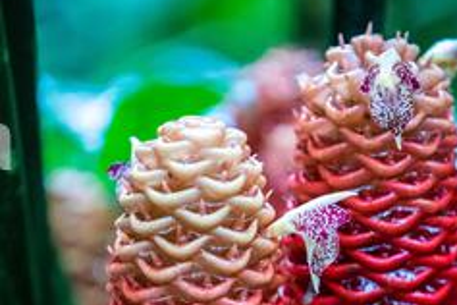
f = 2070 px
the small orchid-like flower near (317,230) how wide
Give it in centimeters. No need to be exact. about 2 cm
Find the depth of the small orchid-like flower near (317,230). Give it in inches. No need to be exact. about 26 in
